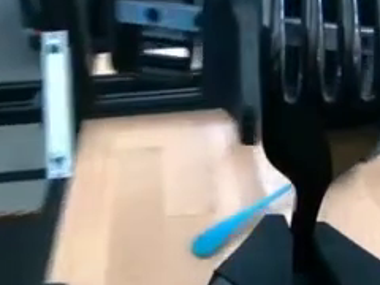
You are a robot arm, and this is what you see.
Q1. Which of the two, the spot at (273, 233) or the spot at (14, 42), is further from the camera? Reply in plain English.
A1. Out of the spot at (273, 233) and the spot at (14, 42), the one further from the camera is the spot at (14, 42).

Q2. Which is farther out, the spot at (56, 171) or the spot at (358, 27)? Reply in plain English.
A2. Between the spot at (358, 27) and the spot at (56, 171), the one that lies farther from the camera is the spot at (56, 171).

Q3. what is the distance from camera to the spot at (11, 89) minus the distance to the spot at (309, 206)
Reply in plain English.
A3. The depth gap between the spot at (309, 206) and the farther spot at (11, 89) is 52 centimeters.

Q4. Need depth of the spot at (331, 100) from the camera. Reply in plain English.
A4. Looking through the camera, the spot at (331, 100) is about 9 centimeters away.

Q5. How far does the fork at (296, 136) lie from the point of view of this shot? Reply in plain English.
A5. The z-distance from the camera to the fork at (296, 136) is 9 centimeters.

